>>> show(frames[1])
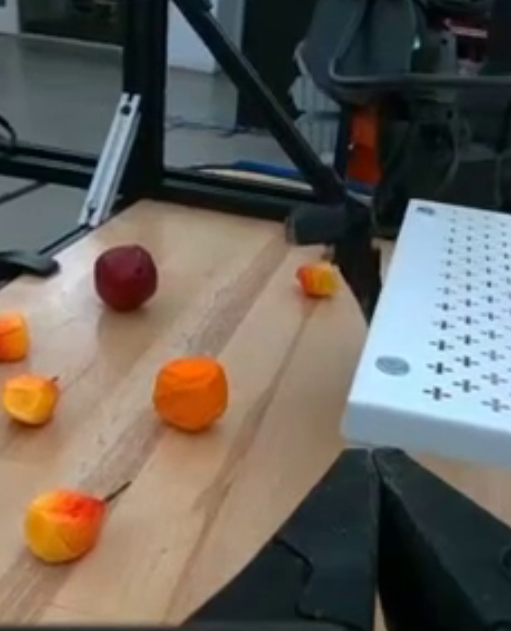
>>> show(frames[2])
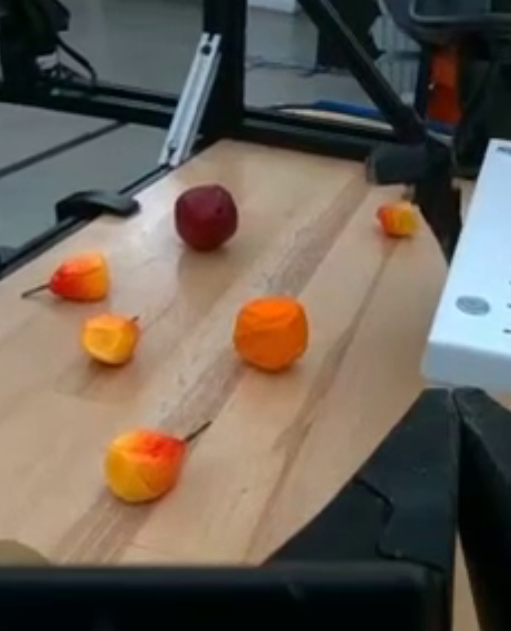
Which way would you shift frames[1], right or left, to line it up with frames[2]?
right
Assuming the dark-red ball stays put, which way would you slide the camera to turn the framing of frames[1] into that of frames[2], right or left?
left
